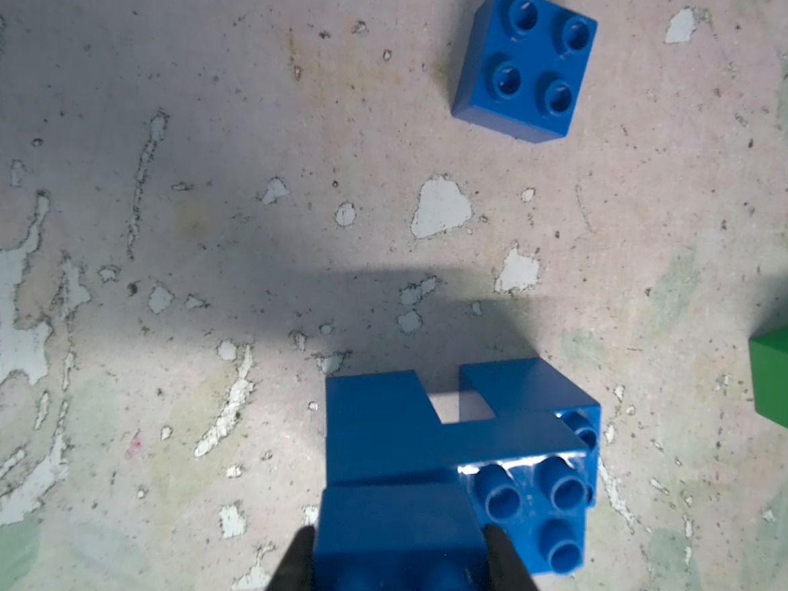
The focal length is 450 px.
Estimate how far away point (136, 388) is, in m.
0.144
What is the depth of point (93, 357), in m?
0.140
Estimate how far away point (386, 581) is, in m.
0.076
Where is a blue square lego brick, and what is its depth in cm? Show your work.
Location: (398, 561)
Endpoints: (313, 566), (487, 566)
Apparent size = 487 - 313 = 174 px
Physical size: about 3.0 cm
Distance from the camera = focal length * physical size / apparent size = 450 * 3.0 / 174 = 7.8 cm
